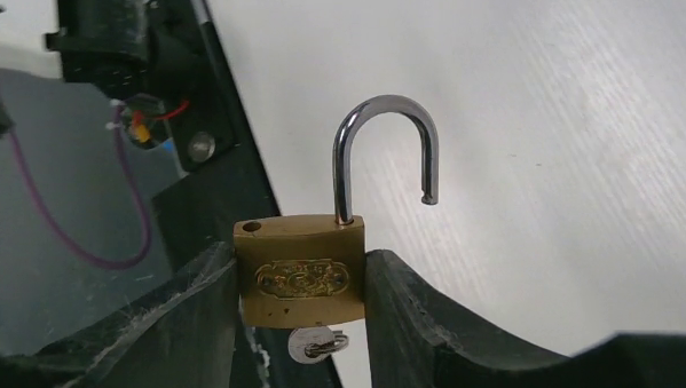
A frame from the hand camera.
What's the z-distance of the brass padlock at (298, 279) from the camera? Give it in metres.
Roughly 0.135m
What is the true 3D distance from the spot at (649, 135) to the brass padlock at (298, 279)? Give it in metres.
Roughly 0.283m
If you stretched a string from the spot at (566, 113) straight to the spot at (680, 300), how long would it be? Give it in metres.
Roughly 0.134m
Depth of the spot at (531, 189) from the viewer? Give it in metres.
Roughly 0.350m
